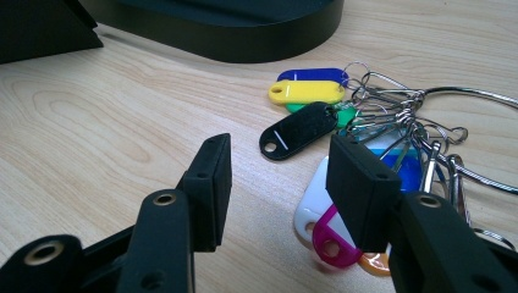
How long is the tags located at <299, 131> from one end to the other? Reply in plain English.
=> Looks like 4.7 cm.
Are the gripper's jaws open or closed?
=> The gripper's jaws are open, with a gap between them.
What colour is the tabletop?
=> The tabletop is a light beige wood colour.
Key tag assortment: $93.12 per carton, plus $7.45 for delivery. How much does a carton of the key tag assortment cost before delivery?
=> $93.12
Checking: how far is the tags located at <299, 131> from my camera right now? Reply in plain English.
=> Roughly 14.7 cm from the viewpoint.
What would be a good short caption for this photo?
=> Gripper reaching toward colourful key tags
